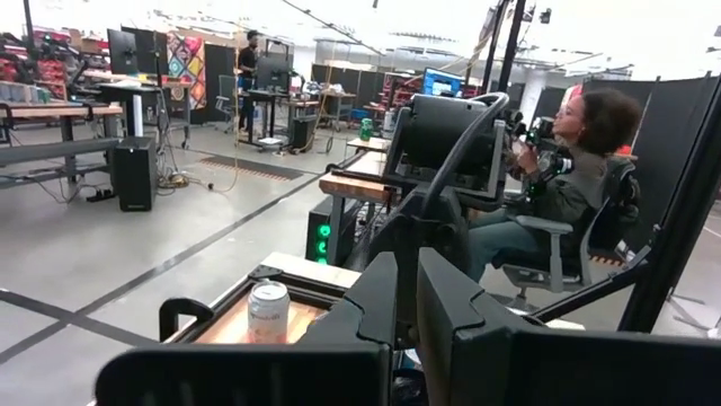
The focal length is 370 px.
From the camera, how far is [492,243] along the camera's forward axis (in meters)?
1.81

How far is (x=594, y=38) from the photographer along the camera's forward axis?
4.42 m

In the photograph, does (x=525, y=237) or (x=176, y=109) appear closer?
(x=525, y=237)

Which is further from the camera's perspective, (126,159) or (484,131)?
(126,159)

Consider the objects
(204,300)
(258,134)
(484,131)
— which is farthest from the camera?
(258,134)

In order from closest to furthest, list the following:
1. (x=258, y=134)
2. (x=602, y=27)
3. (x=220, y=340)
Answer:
(x=220, y=340), (x=602, y=27), (x=258, y=134)

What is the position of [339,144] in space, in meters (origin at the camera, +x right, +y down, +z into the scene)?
(-0.404, -1.067, 6.399)

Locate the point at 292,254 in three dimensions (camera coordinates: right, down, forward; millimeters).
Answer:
(-546, 374, 2835)

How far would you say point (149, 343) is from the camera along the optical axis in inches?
69.27

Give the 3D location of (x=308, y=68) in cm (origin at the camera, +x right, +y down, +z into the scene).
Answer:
(-84.3, -212.5, 562.3)

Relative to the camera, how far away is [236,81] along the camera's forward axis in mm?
5492

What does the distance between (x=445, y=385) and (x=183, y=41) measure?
6.26m

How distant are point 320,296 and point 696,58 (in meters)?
5.03

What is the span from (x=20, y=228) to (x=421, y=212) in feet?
11.72

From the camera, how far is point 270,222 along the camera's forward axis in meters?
3.37

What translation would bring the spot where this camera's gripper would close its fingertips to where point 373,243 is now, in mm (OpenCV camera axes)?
(-4, 2, 96)

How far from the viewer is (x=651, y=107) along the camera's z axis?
343.7 cm

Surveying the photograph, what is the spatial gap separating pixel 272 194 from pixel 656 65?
4584 millimetres

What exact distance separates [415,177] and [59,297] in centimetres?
251.1

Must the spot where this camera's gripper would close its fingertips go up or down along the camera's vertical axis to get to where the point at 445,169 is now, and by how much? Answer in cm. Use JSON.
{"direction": "up", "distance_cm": 4.2}

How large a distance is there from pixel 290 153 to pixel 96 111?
117.37 inches

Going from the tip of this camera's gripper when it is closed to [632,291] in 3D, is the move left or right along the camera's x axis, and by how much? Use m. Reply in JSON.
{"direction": "right", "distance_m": 0.449}

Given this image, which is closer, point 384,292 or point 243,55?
point 384,292

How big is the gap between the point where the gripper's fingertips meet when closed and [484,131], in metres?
0.17

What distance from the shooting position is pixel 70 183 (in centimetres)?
339.9

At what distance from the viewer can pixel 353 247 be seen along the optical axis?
2.63 meters

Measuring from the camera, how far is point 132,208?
325.5cm
